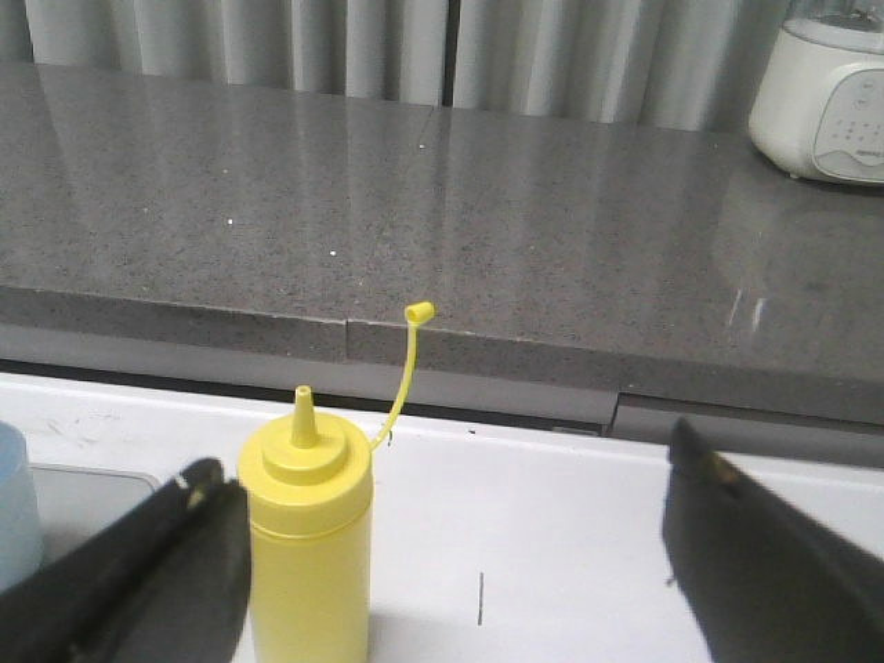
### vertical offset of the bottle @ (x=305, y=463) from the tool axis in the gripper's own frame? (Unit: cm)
down by 9.1 centimetres

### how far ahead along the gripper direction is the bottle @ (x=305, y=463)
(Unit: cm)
roughly 15.3 centimetres

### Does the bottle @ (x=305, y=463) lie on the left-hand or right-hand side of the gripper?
left

